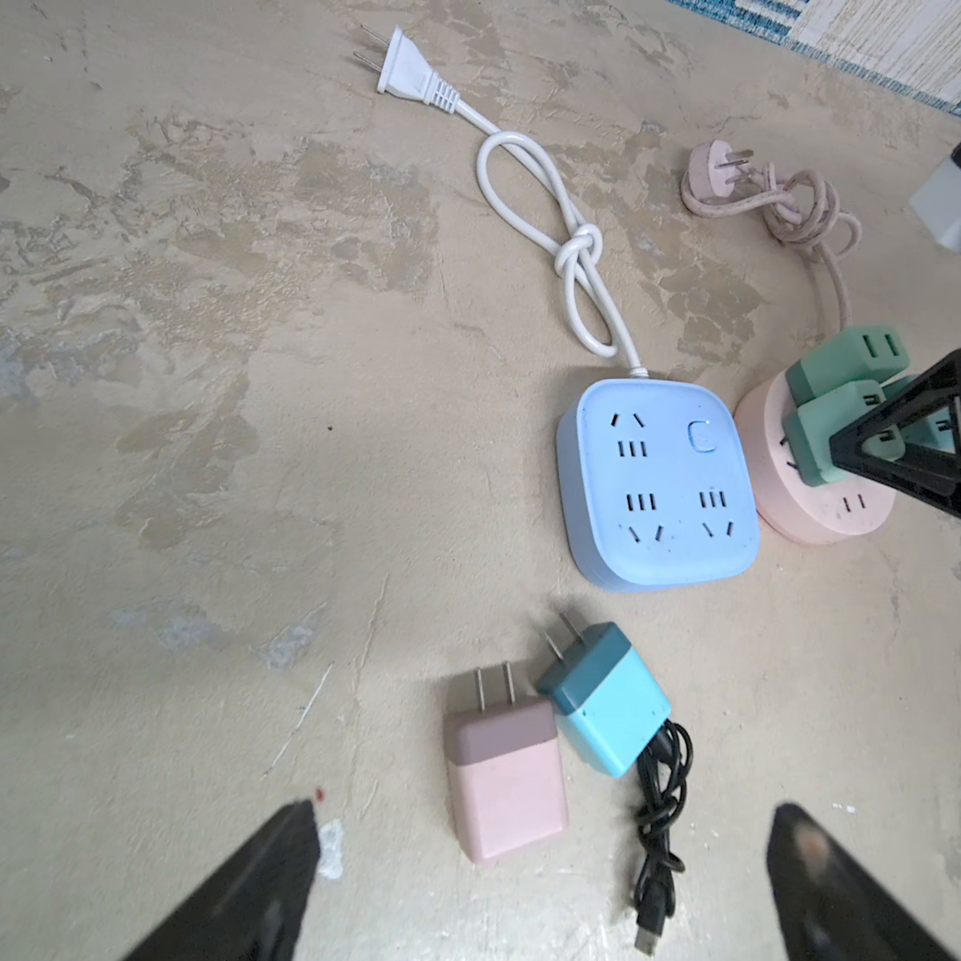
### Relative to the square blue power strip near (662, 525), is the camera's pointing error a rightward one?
No

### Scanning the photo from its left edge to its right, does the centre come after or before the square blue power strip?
Before

